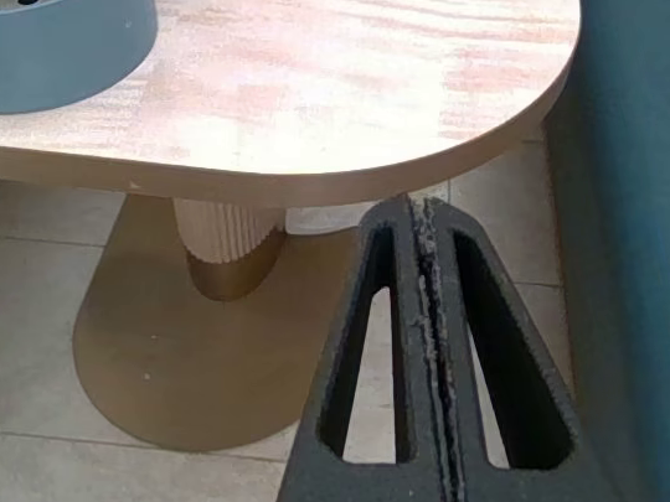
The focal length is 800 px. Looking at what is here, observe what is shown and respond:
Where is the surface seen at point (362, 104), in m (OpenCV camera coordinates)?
(0.012, -0.061, 0.335)

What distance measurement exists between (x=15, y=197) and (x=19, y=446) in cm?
45.0

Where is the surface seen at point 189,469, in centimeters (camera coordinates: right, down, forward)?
(-17.9, 26.8, 98.1)

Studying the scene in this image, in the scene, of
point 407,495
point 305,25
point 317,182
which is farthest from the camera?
point 305,25

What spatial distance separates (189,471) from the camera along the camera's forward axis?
3.210 ft

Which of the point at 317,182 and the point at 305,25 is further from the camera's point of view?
the point at 305,25

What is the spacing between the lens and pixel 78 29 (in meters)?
0.33

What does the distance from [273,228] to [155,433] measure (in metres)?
0.32

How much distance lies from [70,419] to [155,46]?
770mm

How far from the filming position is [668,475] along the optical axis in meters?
0.57

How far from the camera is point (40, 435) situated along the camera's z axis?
1.01m

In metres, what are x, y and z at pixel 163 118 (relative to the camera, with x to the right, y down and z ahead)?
(-0.072, -0.055, 0.334)

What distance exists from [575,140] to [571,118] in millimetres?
33

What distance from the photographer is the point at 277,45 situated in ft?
1.20

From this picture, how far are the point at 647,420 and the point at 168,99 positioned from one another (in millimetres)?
452

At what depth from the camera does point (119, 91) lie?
0.35 meters

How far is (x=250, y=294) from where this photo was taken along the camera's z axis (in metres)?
1.18

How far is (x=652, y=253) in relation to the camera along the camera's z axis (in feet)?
2.20

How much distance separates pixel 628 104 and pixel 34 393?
80.6cm

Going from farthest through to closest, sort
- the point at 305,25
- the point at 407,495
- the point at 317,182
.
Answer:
the point at 305,25 > the point at 317,182 > the point at 407,495

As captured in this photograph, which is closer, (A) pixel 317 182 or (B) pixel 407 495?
(B) pixel 407 495

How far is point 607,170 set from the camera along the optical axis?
0.77m

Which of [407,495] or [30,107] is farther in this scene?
[30,107]
